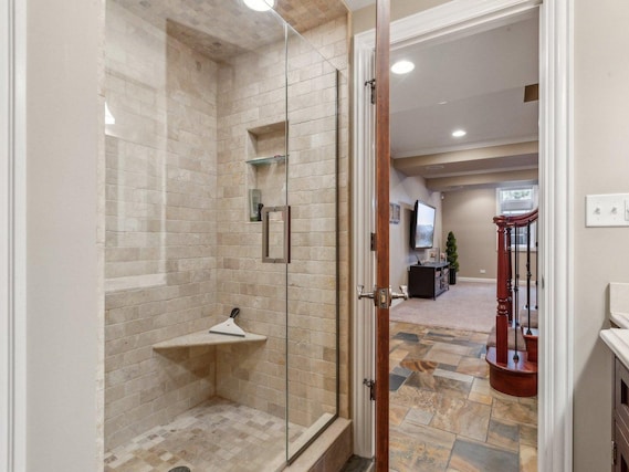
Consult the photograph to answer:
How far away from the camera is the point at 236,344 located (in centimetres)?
223

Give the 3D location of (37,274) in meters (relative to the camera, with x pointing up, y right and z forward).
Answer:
(-0.05, -0.39, 0.46)

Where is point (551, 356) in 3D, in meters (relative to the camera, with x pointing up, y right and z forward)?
(-0.49, 0.97, 1.25)

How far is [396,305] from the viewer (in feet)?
17.3

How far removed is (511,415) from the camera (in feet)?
6.71

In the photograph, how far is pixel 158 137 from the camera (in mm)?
2060

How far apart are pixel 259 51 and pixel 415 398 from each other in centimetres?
267

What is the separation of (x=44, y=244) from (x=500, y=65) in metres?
3.10

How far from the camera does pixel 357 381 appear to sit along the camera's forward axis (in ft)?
5.69

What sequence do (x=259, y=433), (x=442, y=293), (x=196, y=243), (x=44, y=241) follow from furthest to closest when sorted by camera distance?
(x=442, y=293), (x=196, y=243), (x=259, y=433), (x=44, y=241)

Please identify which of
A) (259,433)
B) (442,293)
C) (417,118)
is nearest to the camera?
(259,433)

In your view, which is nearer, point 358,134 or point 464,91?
point 358,134

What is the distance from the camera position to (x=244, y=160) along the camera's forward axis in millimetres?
2299

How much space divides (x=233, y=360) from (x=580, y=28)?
2.56 metres

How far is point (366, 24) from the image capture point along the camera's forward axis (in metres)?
1.70

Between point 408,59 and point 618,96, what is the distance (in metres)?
1.52

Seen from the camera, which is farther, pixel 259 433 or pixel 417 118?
pixel 417 118

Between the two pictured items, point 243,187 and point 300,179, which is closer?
point 300,179

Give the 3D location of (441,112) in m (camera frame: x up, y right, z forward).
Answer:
(1.47, 1.51, 3.68)

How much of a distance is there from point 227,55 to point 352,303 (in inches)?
74.1

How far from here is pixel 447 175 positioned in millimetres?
6735

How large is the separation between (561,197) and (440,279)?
5.63 meters

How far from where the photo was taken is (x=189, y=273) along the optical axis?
2.23 m
